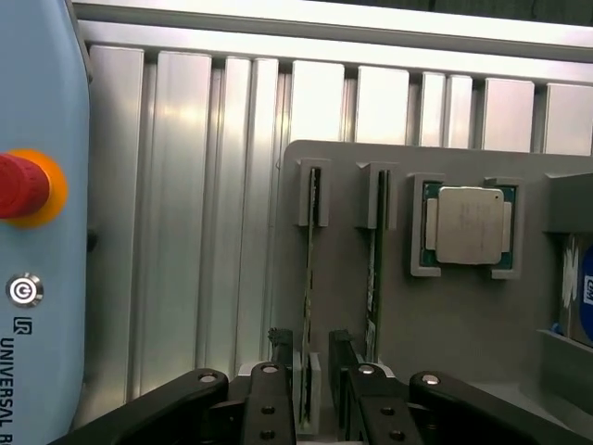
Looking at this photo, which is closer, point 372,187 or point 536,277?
point 372,187

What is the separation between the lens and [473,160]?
8.56 inches

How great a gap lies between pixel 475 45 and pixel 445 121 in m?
0.052

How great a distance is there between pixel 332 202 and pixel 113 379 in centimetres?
16.7

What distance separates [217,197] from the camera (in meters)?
0.219

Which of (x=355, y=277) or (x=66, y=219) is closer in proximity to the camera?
(x=66, y=219)

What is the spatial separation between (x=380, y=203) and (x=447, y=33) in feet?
0.397

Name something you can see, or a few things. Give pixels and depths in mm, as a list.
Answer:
- light-blue teach pendant (41, 279): 177 mm
- square silver processor chip (469, 225): 203 mm
- red stop button (18, 184): 156 mm
- slatted aluminium table (231, 184): 219 mm
- blue label (585, 298): 198 mm
- grey fixture tray (444, 315): 217 mm

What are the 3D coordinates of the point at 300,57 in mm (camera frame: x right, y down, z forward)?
(3, -102, 219)

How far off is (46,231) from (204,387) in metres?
0.133

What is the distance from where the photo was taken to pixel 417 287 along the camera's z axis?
8.48 inches

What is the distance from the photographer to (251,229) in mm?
220

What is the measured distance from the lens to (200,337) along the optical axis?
22.0cm

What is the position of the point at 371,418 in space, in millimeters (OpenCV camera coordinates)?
(17, 43, 81)

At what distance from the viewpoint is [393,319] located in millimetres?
215

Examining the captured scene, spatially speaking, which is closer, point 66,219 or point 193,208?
point 66,219

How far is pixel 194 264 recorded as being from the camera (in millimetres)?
218

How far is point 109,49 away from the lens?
212 mm
